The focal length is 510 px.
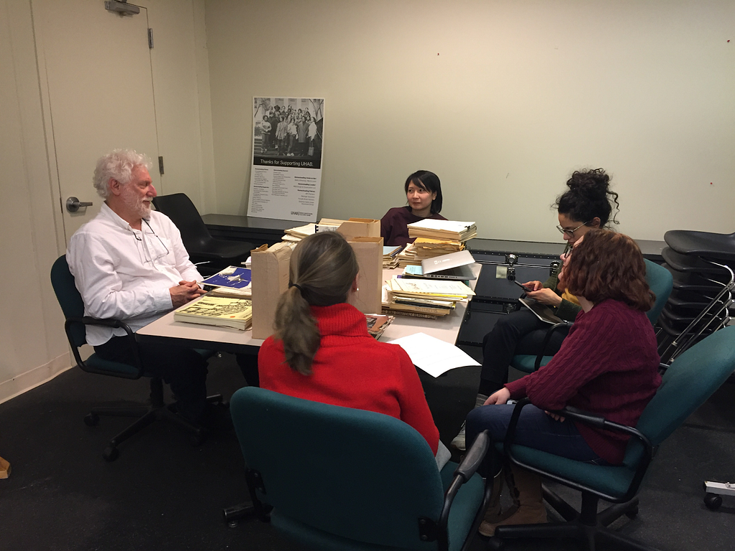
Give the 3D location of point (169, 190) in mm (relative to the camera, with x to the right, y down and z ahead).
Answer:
(-1574, -675, 4043)

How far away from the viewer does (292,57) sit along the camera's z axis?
13.3ft

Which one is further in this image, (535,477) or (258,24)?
(258,24)

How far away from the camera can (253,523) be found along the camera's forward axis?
6.42 feet

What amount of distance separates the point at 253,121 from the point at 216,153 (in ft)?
1.50

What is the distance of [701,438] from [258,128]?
3.71 metres

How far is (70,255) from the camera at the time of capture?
2189 mm

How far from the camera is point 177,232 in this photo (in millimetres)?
2732

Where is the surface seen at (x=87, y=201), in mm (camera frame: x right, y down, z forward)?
(-1781, -469, 3248)

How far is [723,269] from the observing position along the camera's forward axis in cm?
246

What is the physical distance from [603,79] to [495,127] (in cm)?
75

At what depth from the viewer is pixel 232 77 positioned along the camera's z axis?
4.25m

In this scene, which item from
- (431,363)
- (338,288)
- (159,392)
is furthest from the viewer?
(159,392)

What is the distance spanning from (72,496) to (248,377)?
871 millimetres

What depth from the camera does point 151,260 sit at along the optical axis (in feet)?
7.94

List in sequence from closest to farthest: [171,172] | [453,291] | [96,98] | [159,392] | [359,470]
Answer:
1. [359,470]
2. [453,291]
3. [159,392]
4. [96,98]
5. [171,172]

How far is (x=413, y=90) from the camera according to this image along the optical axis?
383 centimetres

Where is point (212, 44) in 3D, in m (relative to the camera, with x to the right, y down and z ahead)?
(-1.29, -1.92, 4.23)

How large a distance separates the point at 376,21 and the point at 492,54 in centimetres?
90

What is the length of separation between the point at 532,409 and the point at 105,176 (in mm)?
2057

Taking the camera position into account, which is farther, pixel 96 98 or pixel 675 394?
pixel 96 98

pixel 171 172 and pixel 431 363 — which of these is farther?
pixel 171 172

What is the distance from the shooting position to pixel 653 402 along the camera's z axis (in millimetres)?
1481
